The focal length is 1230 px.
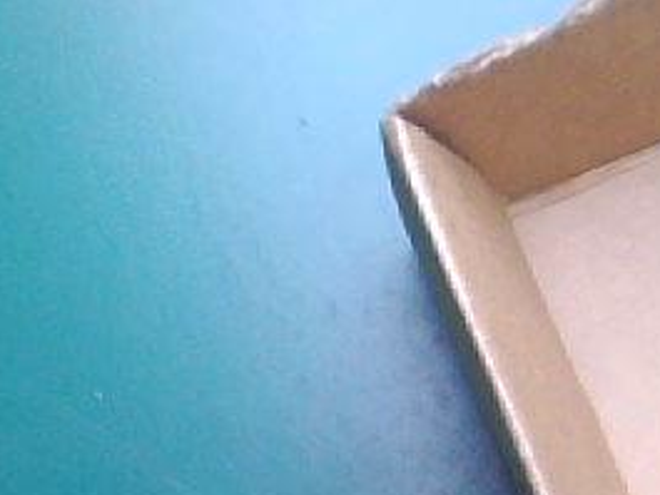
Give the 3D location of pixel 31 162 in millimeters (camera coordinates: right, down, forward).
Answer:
(-94, -27, 383)

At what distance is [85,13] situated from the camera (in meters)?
0.392

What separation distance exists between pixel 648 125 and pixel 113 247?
15.6 centimetres

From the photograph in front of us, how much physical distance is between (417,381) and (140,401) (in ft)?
0.265

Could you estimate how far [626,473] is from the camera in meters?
0.319

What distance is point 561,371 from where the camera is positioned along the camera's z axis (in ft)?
1.021

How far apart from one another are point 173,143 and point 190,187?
16 millimetres

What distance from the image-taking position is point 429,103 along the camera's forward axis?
280mm

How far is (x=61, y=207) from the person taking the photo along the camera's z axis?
0.377 metres

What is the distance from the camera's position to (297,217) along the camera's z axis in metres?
0.365

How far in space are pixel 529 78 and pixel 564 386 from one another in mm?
76

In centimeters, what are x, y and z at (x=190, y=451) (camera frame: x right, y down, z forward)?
(-4.0, 5.9, 35.2)

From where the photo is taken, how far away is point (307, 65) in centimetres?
37.7

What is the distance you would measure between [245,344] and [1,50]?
0.423ft

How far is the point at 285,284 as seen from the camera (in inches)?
14.18

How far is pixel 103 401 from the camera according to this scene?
0.359m

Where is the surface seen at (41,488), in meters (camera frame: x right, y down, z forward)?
(-0.085, 0.071, 0.355)
